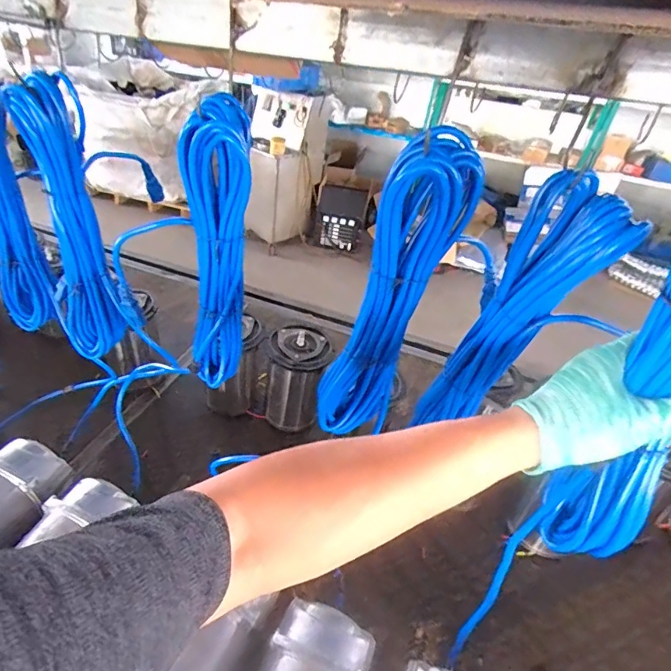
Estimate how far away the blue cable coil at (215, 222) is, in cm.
55.5
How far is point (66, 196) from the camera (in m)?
0.58
